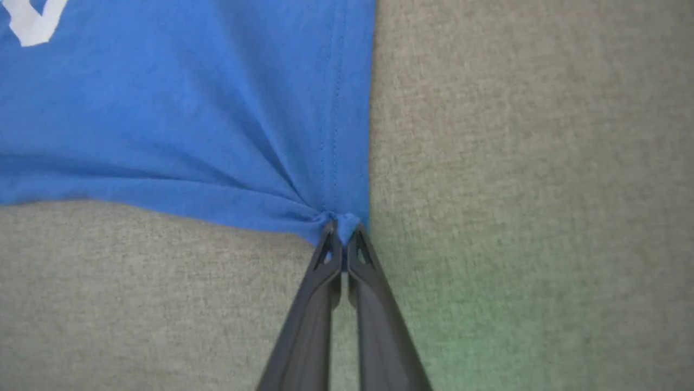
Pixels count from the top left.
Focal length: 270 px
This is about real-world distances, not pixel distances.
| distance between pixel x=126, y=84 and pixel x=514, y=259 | 16.7 cm. |
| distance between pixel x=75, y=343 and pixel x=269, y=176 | 11.2 cm. |
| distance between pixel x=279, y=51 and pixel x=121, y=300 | 11.9 cm. |
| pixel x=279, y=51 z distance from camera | 10.3 cm. |
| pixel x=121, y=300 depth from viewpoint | 10.6 cm. |
